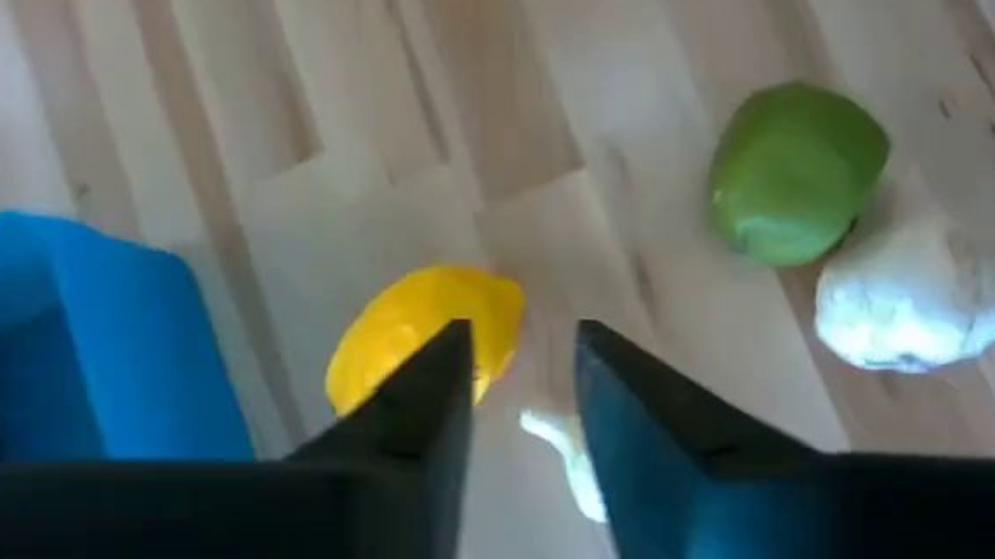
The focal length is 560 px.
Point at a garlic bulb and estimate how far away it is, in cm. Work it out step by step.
Location: (917, 297)
Opposite edges: (863, 367), (966, 234)
Span in pixels = √((966 - 863)² + (367 - 234)²) = 168 px
Real span ≈ 4.3 cm
Depth = focal length · real span / span in pixels = 560 · 4.3 / 168 = 14.3 cm
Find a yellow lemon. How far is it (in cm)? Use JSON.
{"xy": [443, 295], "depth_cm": 16.6}
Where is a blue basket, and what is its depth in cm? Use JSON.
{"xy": [115, 370], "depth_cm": 16.6}
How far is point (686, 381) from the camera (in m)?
0.078
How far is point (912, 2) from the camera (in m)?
0.176
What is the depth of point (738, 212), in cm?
15.5
